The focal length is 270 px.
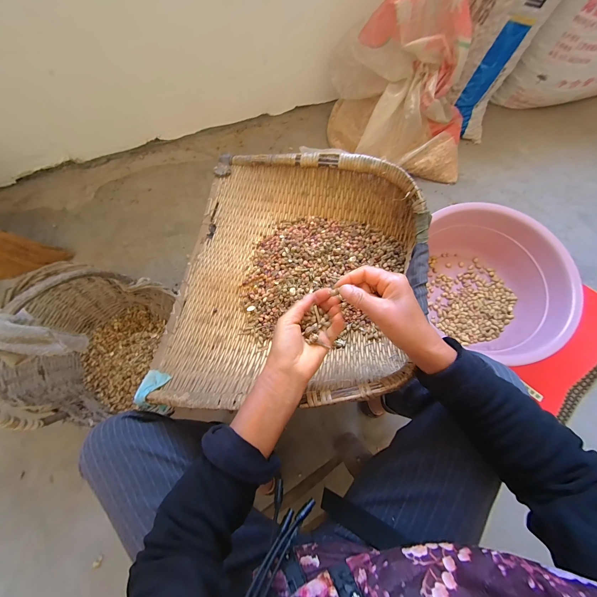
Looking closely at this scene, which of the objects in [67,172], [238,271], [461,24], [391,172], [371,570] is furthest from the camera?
[67,172]

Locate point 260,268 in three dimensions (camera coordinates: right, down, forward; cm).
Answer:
(-7.8, -6.1, 54.9)

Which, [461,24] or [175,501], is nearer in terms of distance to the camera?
[175,501]

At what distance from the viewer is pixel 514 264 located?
81.5cm

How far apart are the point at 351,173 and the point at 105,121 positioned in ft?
3.327

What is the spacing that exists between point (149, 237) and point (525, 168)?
1.457 metres

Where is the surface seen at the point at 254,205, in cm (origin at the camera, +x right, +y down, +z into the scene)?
(-10.0, -21.3, 60.8)

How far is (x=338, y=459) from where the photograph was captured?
2.293 ft

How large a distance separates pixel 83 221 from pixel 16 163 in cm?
32.5

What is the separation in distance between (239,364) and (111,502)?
0.860 ft

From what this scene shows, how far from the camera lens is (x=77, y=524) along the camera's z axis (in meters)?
0.747

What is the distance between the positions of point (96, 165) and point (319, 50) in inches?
39.42

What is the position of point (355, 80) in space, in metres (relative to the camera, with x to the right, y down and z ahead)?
(0.206, -0.791, 0.963)

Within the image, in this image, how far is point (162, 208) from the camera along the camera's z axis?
103.2 cm

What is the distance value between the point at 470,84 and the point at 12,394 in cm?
167.0

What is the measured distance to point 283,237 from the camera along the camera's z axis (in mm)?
575

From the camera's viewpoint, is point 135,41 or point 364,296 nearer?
point 364,296

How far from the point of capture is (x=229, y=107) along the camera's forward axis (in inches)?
43.02

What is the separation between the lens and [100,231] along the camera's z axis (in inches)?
39.29

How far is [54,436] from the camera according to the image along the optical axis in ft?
2.997

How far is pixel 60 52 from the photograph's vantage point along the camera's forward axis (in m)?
0.809

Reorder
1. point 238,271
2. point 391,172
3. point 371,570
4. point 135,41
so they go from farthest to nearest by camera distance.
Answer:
point 135,41, point 238,271, point 391,172, point 371,570
